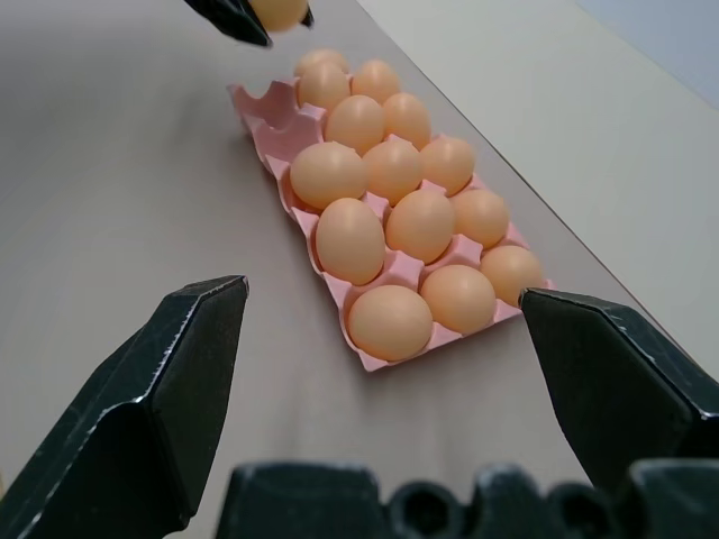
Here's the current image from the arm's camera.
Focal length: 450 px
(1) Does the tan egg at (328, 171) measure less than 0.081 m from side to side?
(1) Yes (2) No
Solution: 1
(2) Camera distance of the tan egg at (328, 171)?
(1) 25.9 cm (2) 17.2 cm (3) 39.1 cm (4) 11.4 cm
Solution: 1
